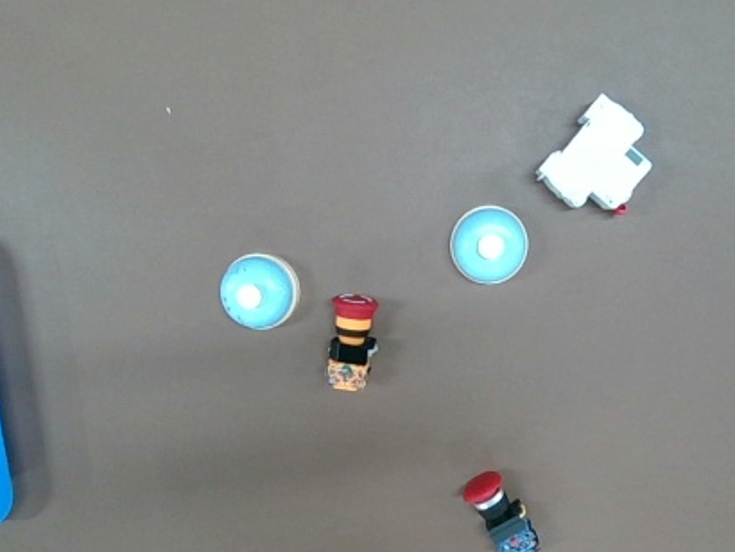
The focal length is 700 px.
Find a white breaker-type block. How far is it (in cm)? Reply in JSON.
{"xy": [601, 163], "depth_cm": 53.2}
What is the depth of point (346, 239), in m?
0.584
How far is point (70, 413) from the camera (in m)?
0.622
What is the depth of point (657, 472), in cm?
61.8
